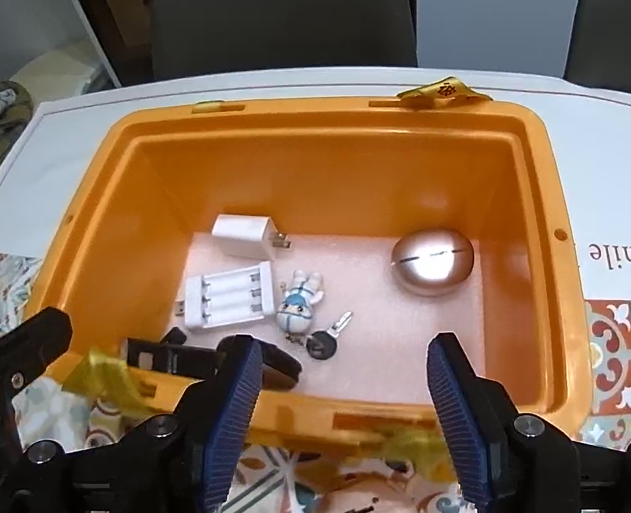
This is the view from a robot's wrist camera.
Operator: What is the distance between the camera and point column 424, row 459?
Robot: about 137 mm
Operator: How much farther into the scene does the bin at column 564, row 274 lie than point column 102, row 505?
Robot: about 102 mm
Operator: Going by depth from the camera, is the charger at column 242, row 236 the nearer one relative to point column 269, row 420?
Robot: no
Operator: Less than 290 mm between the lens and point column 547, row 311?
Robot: yes
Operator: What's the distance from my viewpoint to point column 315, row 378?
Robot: about 302 mm
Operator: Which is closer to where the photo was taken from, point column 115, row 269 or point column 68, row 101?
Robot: point column 115, row 269
